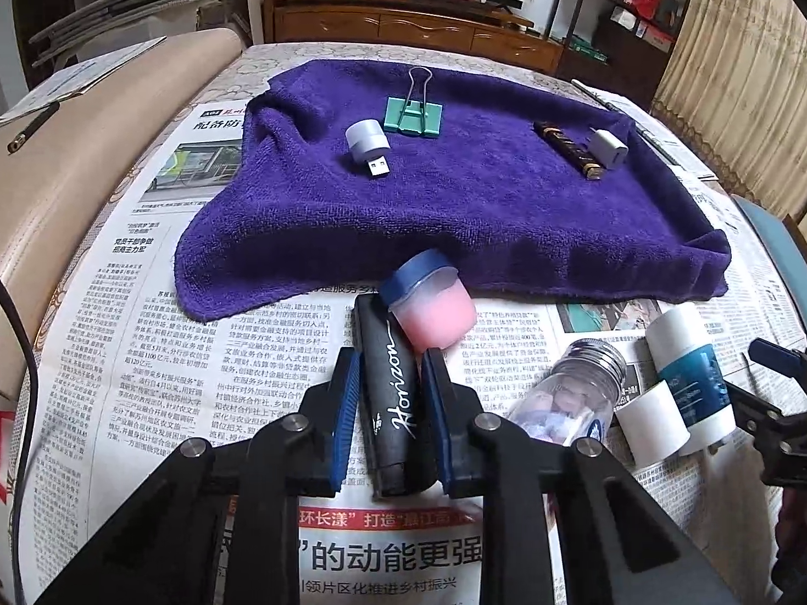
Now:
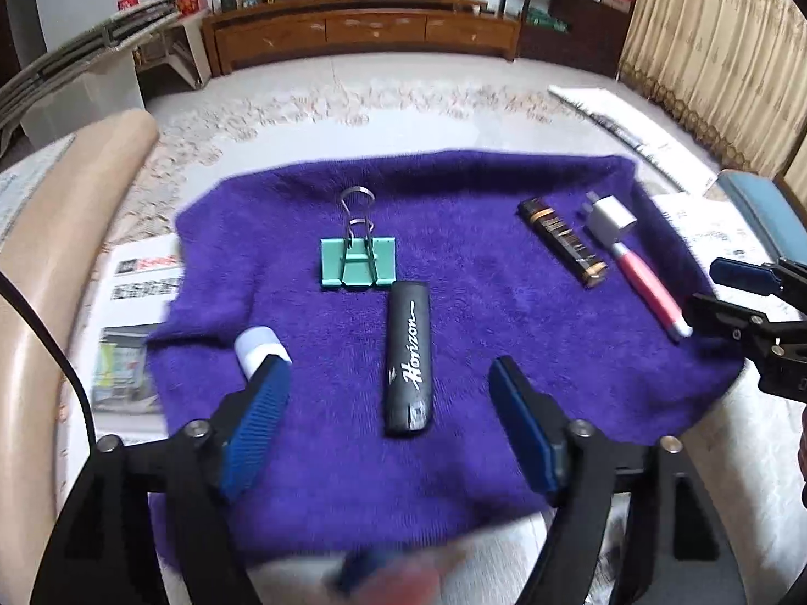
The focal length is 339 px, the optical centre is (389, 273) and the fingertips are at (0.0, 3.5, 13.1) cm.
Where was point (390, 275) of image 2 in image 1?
[435, 129]
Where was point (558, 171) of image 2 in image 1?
[566, 109]
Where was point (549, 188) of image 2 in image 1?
[560, 122]
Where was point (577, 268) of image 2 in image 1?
[578, 163]
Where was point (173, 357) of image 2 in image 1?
[273, 113]
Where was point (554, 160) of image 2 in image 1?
[564, 100]
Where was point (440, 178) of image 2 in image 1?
[477, 92]
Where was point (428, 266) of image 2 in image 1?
[462, 136]
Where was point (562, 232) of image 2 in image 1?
[567, 141]
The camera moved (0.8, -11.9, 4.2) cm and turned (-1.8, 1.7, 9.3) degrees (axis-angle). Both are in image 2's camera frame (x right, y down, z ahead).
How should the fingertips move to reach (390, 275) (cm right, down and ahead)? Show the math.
Same point in image 1: (435, 129)
Lens distortion: too large to triangulate
Depth: about 18.8 cm
Right of the camera = (x - centre x) * depth / focal length = (390 - 389) * 18.8 / 339 = 0.1 cm
Down from the camera = (y - centre y) * depth / focal length = (275 - 273) * 18.8 / 339 = 0.1 cm
Offset = (right, down, depth) - fingertips = (0.1, 0.1, 18.8) - (0.0, 3.5, 13.1) = (0.1, -3.4, 5.7) cm
Between the fingers? no
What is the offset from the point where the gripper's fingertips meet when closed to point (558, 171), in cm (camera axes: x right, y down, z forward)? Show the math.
Same point in image 1: (566, 109)
Lens distortion: too large to triangulate
Depth: about 23.5 cm
Right of the camera: about 13.4 cm
Down from the camera: about -8.1 cm
Offset = (right, down, depth) - fingertips = (13.4, -8.1, 23.5) - (0.0, 3.5, 13.1) = (13.4, -11.6, 10.4) cm
Between the fingers? no
